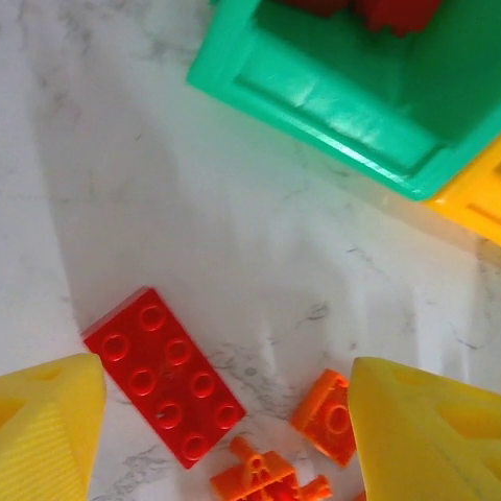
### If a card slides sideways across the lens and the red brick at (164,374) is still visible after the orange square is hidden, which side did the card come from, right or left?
right

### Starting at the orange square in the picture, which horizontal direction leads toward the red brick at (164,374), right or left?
left

